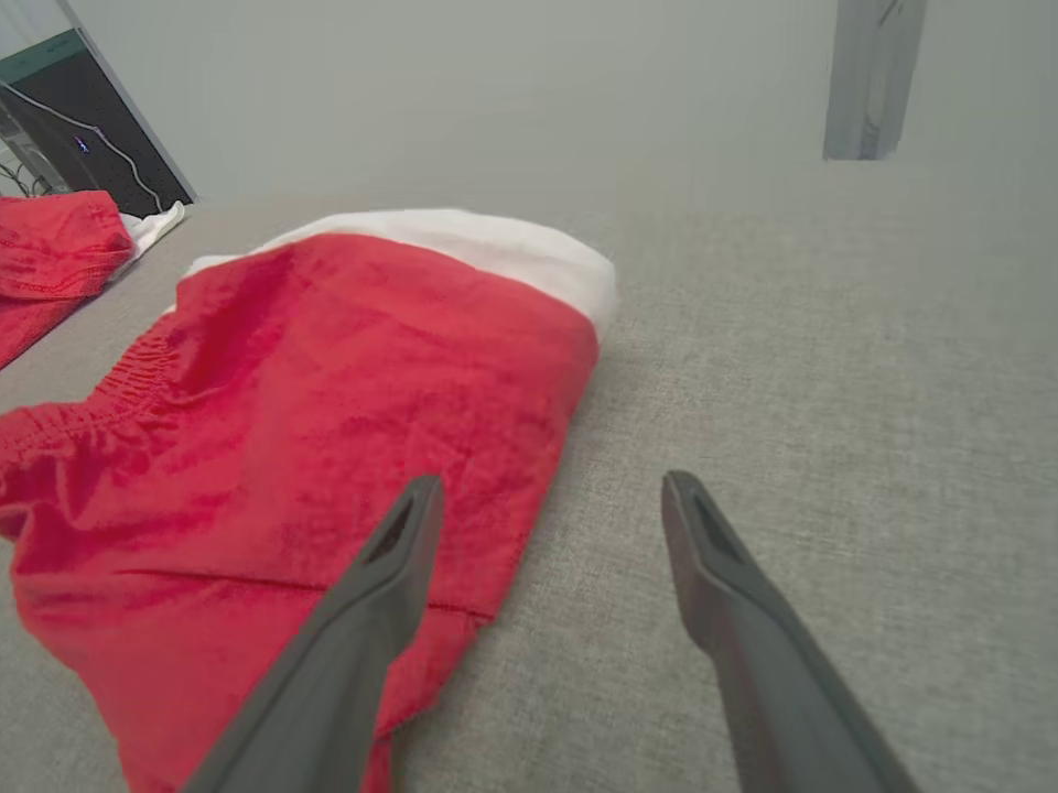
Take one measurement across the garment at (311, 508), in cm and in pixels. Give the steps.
Real size ~ 16.1 cm
Edge pixels: (88, 685), (612, 272)
Size in the image = sqrt((612 - 88)**2 + (685 - 272)**2) = 667 px
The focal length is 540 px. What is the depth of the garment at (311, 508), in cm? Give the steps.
Distance from the camera = focal length * real size / size in the image = 540 * 16.1 / 667 = 13.0 cm
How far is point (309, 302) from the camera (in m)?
0.149
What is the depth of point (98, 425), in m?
0.156
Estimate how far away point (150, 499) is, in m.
0.142
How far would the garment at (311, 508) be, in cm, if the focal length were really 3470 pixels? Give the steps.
Distance from the camera = focal length * real size / size in the image = 3470 * 16.1 / 667 = 83.8 cm
